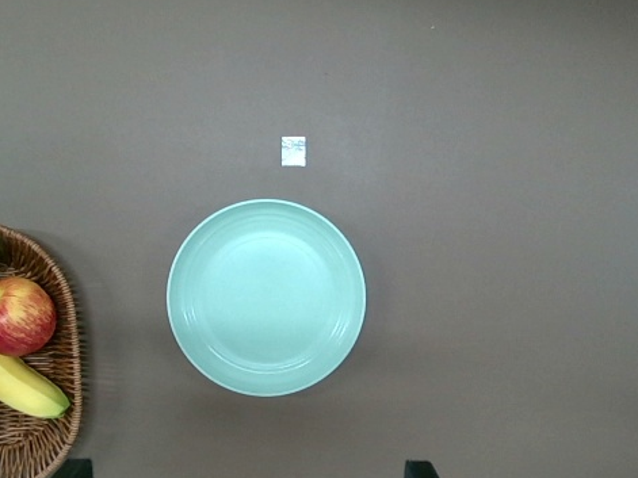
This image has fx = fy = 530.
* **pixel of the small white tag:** x=293, y=150
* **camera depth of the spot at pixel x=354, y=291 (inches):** 21
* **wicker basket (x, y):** x=11, y=451
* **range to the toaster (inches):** No toaster visible
